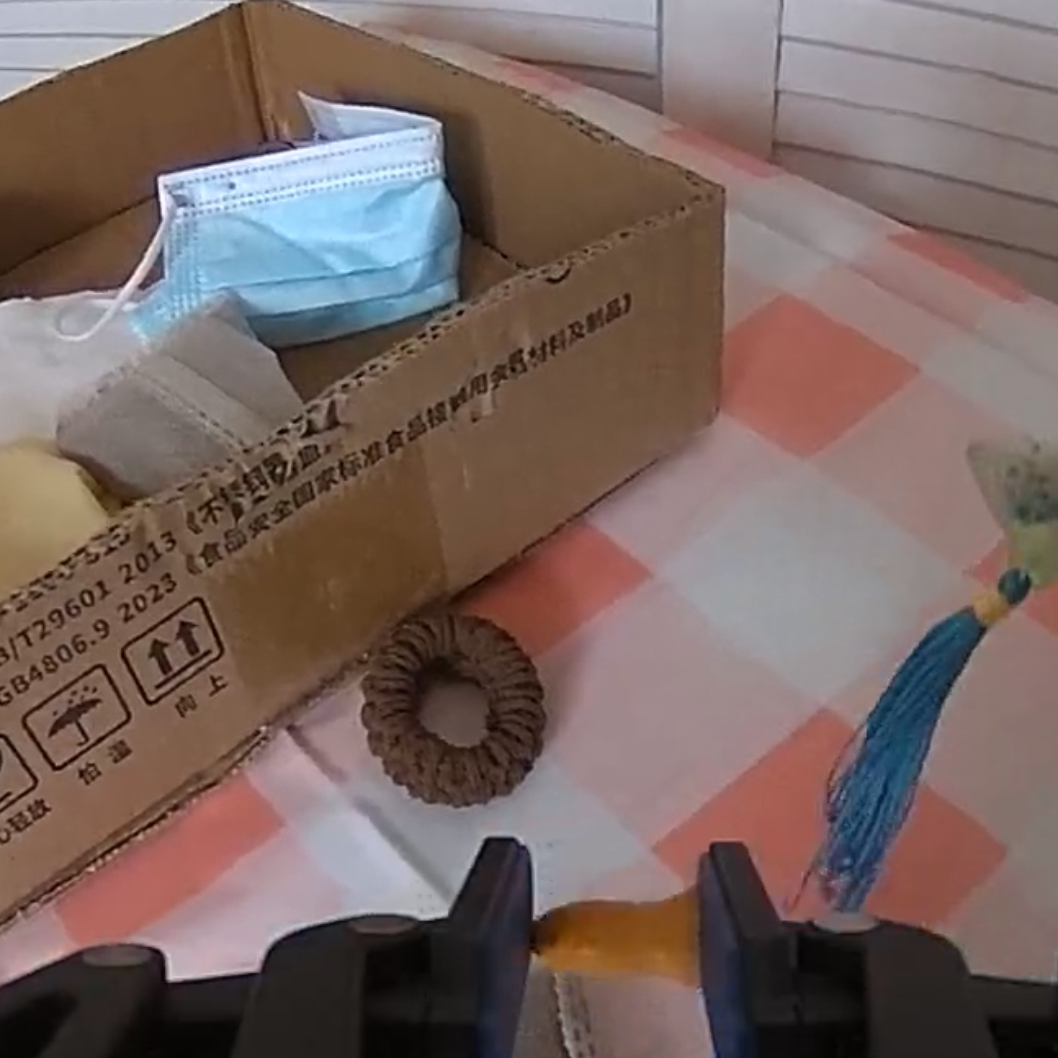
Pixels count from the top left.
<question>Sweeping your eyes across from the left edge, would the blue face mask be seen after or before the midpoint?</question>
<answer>before</answer>
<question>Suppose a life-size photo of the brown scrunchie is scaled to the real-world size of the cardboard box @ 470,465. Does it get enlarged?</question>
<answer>yes</answer>
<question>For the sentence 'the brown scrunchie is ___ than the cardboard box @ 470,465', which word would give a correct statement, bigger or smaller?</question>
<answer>smaller</answer>
